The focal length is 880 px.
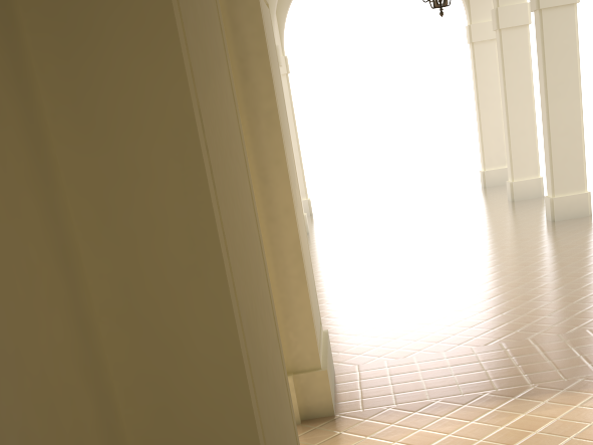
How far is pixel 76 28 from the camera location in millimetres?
2862

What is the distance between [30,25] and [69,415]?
3.86 ft

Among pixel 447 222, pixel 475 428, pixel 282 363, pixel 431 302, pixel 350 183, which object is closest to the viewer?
pixel 282 363

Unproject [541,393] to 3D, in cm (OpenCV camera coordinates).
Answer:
(207, 140, 723)

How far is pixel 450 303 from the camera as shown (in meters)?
11.1

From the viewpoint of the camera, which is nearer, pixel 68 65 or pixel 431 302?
pixel 68 65

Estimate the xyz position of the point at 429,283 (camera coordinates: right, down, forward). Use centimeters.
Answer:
(190, 85, 1258)

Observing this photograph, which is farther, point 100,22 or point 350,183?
point 350,183

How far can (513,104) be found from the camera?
1993 cm

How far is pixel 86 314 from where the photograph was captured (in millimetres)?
2855

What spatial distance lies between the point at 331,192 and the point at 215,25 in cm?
2643

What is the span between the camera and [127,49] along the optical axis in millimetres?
2862

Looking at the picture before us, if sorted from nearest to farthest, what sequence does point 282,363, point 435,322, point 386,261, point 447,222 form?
point 282,363 → point 435,322 → point 386,261 → point 447,222

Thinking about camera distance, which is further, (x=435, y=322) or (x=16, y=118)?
(x=435, y=322)

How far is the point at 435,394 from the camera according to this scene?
25.2ft

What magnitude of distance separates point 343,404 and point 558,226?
9039 millimetres

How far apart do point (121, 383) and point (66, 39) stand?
108 centimetres

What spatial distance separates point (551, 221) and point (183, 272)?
565 inches

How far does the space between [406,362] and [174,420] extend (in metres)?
6.09

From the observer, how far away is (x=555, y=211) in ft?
53.5

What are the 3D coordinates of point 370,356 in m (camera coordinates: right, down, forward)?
(0.79, 1.39, 9.29)

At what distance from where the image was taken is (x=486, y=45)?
23.6 m

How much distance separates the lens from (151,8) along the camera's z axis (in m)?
2.85
